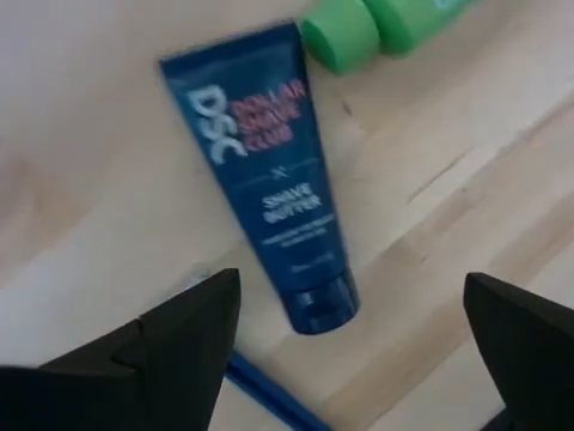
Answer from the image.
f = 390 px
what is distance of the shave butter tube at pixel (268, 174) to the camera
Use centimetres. From where the picture was taken, the shave butter tube at pixel (268, 174) is about 12.4cm away.
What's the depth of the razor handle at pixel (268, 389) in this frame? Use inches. The estimated depth of the razor handle at pixel (268, 389) from the camera is 6.6in.
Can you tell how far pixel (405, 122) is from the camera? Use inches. From the viewpoint of this photo, pixel (405, 122) is 5.7in away.
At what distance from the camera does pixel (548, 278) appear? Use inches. Along the camera's viewing axis, pixel (548, 278) is 7.4in out.
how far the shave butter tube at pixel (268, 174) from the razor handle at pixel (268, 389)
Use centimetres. The shave butter tube at pixel (268, 174) and the razor handle at pixel (268, 389) sit about 9.8cm from each other.
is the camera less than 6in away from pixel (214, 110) Yes.
